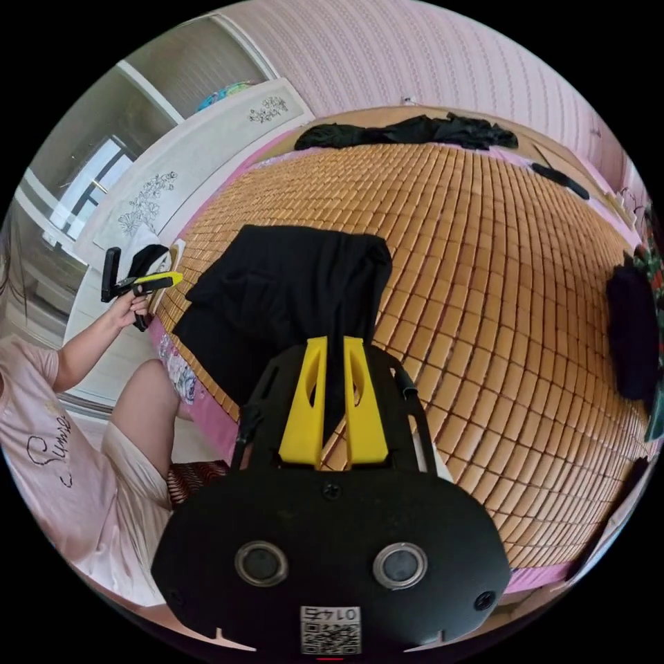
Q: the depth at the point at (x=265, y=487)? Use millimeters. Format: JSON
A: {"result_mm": 44}
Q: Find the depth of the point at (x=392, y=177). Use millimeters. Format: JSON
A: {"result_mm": 360}
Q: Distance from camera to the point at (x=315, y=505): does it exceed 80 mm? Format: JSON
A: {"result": false}
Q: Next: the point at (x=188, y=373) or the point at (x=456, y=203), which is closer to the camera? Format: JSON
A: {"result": "point at (x=456, y=203)"}
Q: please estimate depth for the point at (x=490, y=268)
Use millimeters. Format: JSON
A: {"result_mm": 223}
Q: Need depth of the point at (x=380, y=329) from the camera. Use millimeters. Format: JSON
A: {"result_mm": 257}
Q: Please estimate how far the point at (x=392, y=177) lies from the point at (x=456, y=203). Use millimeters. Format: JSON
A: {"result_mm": 178}
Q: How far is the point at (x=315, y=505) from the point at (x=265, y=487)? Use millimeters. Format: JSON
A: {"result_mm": 15}
